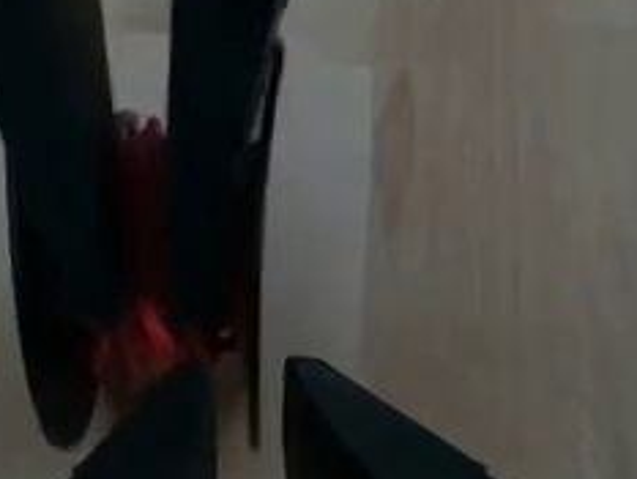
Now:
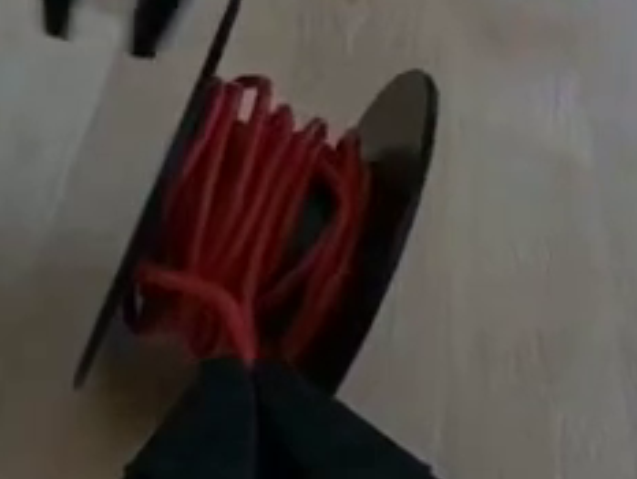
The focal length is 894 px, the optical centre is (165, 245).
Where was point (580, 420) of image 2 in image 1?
out of view
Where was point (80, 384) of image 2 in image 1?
hidden
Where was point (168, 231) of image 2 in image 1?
moved
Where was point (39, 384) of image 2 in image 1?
hidden
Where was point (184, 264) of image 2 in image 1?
moved
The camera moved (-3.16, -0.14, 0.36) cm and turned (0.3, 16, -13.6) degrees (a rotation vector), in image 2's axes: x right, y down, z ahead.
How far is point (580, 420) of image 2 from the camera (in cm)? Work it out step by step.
In image 1: out of view, so can't triangulate
Depth by eye ≈ 18.4 cm
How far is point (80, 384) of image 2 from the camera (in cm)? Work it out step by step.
In image 1: hidden, so can't triangulate
Depth by eye ≈ 15.8 cm
